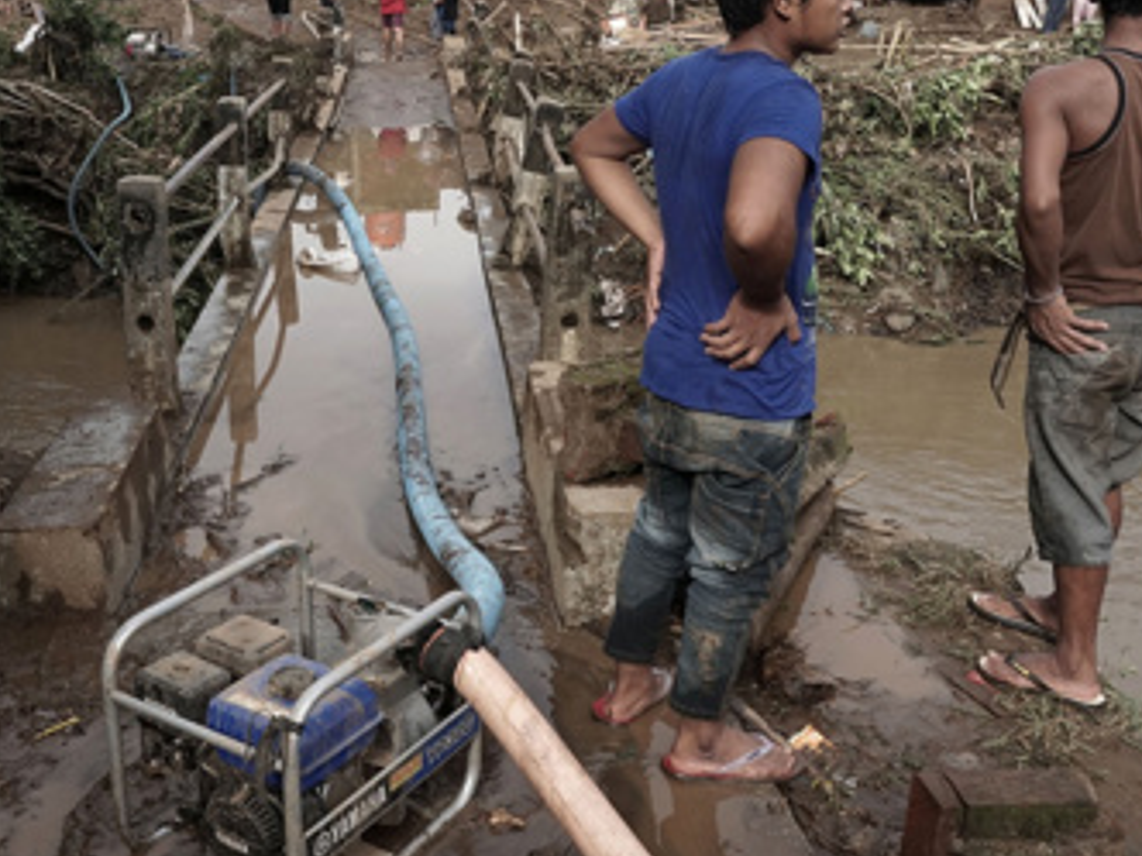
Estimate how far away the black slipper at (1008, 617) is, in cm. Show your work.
Edges: (966, 606), (1058, 612)
Real size across the view ≈ 28.5 cm
Size in the image = √((1058 - 966)² + (612 - 606)²) = 92 px
Focal length ≈ 1280 px
Distance = focal length × real size / size in the image = 1280 × 28.5 / 92 = 396.5 cm
